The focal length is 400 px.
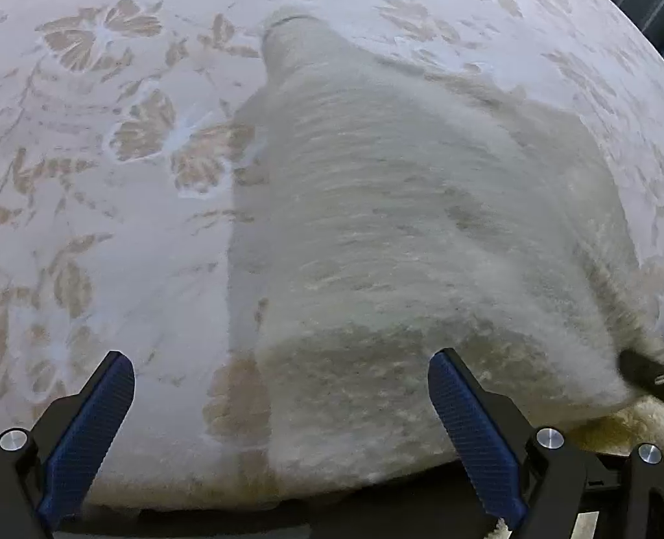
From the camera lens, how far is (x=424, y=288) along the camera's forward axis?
15.8cm

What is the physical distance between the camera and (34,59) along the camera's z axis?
10.13 inches

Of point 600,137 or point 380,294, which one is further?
point 600,137

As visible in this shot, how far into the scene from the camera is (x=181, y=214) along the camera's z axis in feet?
0.744

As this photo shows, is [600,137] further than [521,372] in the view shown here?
Yes

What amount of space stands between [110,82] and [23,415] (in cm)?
25.7

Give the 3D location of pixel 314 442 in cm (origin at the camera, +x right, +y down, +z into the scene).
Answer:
(-0.5, 6.7, 14.5)

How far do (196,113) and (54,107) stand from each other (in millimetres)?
121

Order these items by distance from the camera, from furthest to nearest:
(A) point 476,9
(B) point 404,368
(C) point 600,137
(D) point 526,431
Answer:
(A) point 476,9, (C) point 600,137, (B) point 404,368, (D) point 526,431

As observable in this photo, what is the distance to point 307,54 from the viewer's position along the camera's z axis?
0.202 meters

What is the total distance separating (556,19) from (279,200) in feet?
2.133

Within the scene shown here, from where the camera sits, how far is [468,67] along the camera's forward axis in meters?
0.353

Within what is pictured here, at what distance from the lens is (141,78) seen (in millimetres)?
269

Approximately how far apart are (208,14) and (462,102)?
0.263m

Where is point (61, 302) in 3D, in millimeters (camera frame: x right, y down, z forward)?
(-151, 21, 187)

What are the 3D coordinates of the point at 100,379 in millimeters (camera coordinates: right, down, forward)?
(-59, 30, 88)

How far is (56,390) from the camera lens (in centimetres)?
17.0

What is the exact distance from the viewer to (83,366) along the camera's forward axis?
0.179 meters

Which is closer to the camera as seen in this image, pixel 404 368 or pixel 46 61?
pixel 404 368

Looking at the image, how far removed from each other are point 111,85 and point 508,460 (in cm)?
34.0

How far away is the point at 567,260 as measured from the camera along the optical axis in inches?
7.70

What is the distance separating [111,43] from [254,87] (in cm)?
15.5

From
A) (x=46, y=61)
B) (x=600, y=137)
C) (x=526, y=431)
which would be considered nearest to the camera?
(x=526, y=431)
